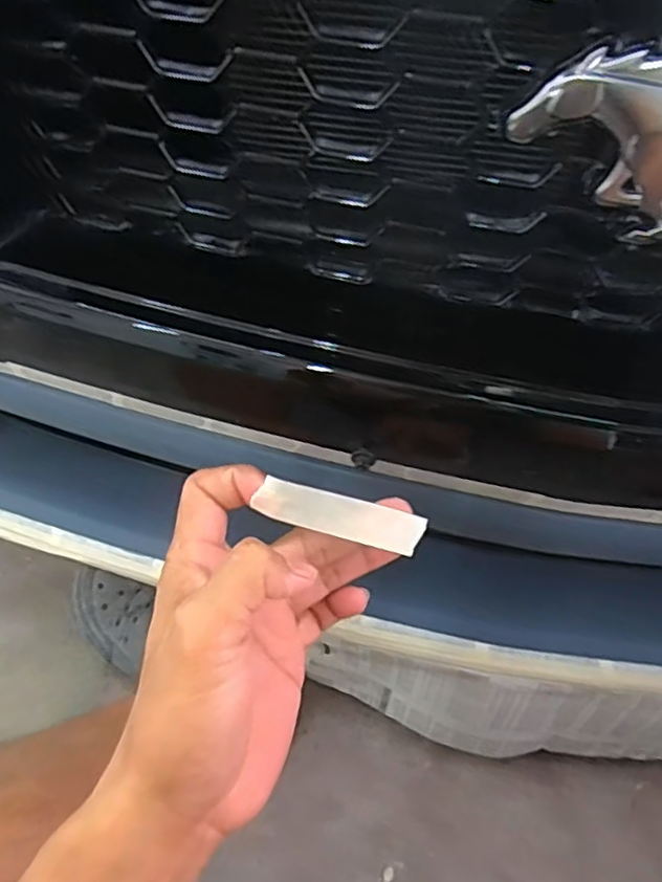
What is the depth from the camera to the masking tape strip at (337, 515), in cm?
29.1
